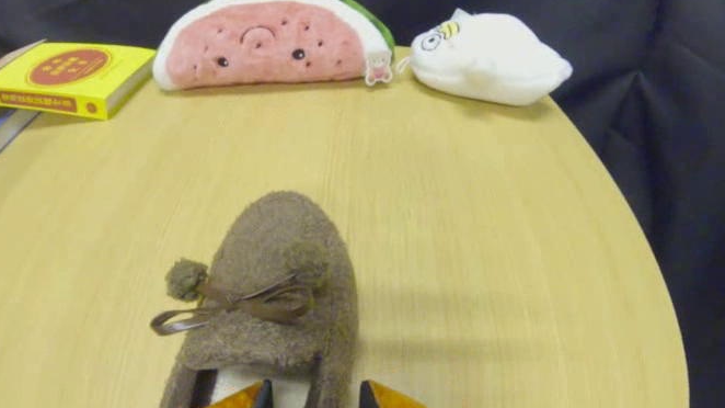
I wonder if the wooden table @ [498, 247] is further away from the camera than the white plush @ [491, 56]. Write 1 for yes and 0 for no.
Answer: 0
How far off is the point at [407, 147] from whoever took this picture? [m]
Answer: Around 0.342 m.
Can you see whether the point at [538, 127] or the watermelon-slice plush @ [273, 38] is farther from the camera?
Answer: The point at [538, 127].
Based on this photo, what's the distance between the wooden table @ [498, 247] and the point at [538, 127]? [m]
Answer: Around 0.236 m.
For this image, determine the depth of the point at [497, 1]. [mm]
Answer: Around 547 mm.
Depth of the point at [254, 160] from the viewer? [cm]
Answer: Around 31.5 cm.
